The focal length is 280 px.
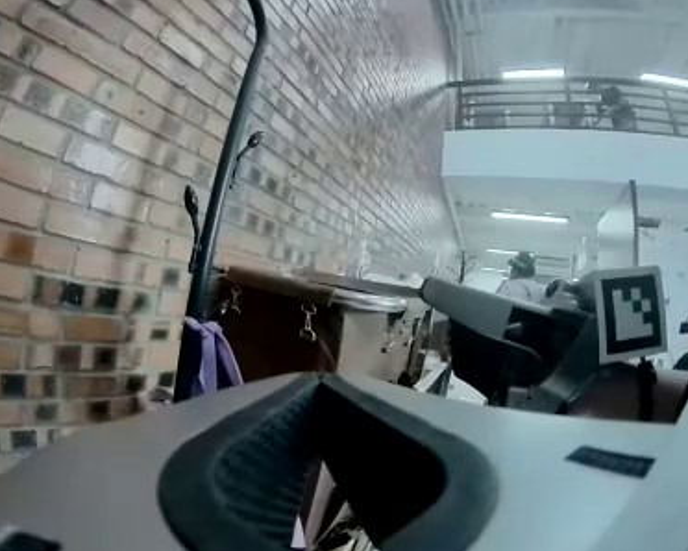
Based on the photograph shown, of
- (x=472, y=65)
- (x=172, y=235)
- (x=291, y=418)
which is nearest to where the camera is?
(x=291, y=418)

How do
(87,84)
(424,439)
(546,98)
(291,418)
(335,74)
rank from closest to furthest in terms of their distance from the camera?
1. (424,439)
2. (291,418)
3. (87,84)
4. (335,74)
5. (546,98)

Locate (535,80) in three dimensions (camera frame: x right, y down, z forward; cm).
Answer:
(311.8, -295.3, 333.0)

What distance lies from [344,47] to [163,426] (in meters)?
1.398

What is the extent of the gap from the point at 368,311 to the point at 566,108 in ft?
15.740

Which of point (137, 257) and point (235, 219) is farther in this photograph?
point (235, 219)

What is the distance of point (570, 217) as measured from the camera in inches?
169.96

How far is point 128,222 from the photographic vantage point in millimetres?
444

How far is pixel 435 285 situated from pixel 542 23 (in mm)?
6422

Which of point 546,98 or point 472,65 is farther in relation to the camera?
point 472,65

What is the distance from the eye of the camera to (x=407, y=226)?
2.226 m

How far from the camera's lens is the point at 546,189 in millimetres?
3435

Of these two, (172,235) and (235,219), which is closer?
(172,235)

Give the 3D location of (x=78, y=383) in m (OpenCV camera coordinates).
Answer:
(-0.500, 0.229, 0.397)

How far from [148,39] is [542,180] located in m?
4.239

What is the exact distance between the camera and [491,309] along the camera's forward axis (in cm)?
20.8

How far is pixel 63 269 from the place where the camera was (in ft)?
1.156

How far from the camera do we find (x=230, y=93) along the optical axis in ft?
1.890

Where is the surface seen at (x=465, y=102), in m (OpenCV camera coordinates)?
(1.886, -2.549, 3.576)

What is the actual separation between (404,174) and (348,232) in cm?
95.9

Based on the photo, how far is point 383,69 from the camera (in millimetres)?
1389

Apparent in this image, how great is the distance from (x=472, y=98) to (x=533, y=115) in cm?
94.0

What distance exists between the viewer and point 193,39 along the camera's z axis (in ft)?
1.454
